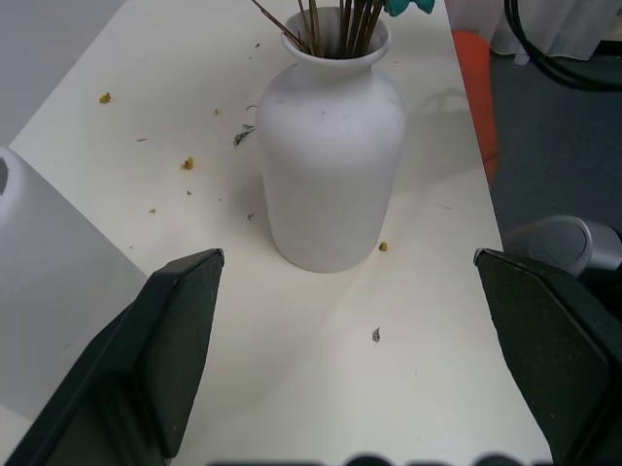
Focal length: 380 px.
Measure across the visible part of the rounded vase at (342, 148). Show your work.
Physical span: about 7.0 cm
Edges: (260, 162), (404, 139)
Span in the image = sqrt((404 - 260)^2 + (162 - 139)^2) = 146 px
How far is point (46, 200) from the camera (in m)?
0.113
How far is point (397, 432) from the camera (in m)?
0.188
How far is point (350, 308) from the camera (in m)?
0.227
